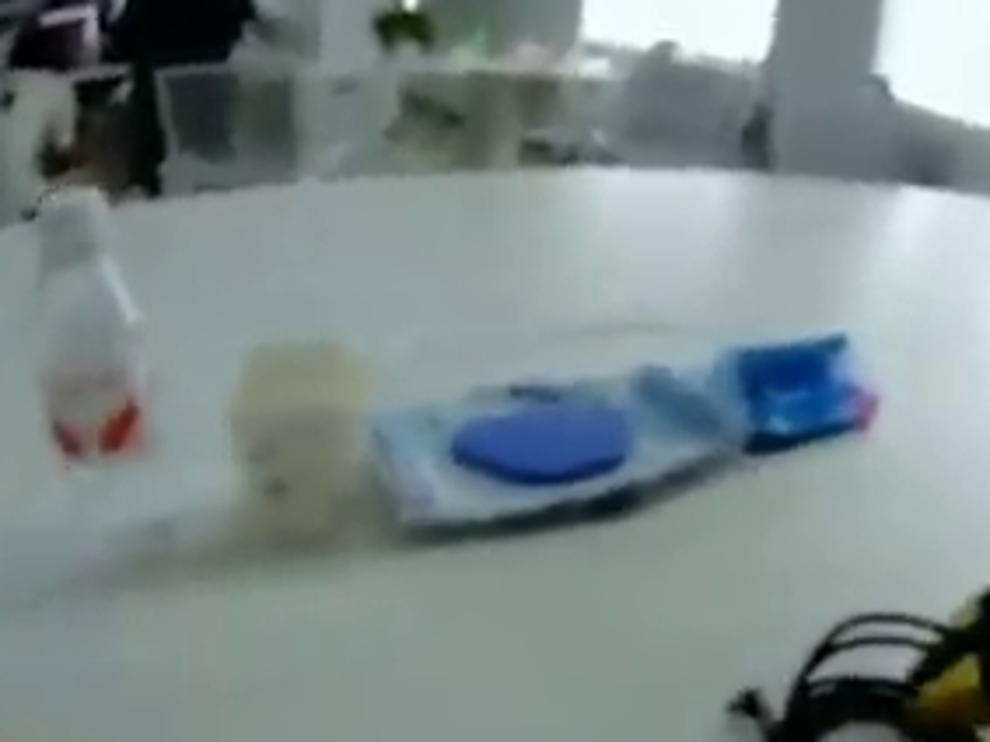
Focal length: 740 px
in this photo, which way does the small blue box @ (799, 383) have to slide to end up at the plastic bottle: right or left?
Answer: Left
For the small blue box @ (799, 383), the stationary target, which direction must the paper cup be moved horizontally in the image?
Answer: Right
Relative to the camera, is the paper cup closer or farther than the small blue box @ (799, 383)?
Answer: Closer
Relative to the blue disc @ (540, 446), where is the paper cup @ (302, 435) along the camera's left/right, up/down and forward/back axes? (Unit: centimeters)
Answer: Left: 10.3 centimetres; up: 0.5 centimetres; back: 10.5 centimetres
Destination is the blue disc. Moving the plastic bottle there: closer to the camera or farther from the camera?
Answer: Farther
